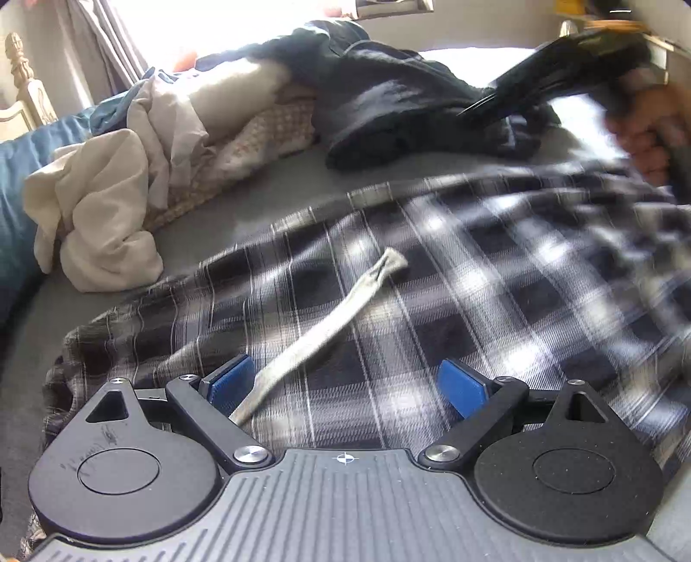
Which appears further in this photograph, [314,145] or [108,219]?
[314,145]

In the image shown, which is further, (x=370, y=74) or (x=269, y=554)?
(x=370, y=74)

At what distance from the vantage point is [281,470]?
0.183 ft

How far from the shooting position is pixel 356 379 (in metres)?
0.159

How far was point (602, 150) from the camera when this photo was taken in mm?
253

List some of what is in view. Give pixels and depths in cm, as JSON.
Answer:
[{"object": "pale drawstring", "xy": [320, 333], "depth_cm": 17.8}]

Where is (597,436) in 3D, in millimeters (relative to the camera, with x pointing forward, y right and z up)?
(53, 60, -37)

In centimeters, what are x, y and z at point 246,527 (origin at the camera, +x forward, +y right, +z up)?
(4.0, -1.6, -4.0)

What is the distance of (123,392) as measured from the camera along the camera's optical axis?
7.6 cm

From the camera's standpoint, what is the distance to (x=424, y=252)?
8.15 inches

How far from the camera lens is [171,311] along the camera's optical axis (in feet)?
0.671

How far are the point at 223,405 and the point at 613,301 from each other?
0.213 m

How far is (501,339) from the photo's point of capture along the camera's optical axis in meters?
0.154

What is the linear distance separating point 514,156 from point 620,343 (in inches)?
7.95

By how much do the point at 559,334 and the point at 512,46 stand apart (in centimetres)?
182.2

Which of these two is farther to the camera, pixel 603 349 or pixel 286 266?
pixel 286 266

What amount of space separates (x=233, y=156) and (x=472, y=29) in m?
1.624

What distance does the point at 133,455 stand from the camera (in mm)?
51
